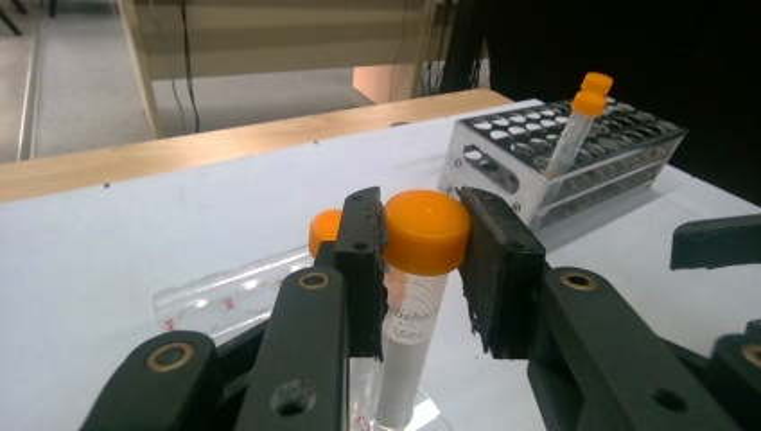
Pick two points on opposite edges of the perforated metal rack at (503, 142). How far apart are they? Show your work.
Actual size: about 25.3 cm
Opposite edges: (440, 185), (678, 141)
Apparent size = sqrt((678 - 440)^2 + (185 - 141)^2) = 242 px
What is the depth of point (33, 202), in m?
0.302
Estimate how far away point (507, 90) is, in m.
1.454
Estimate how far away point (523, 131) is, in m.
0.344
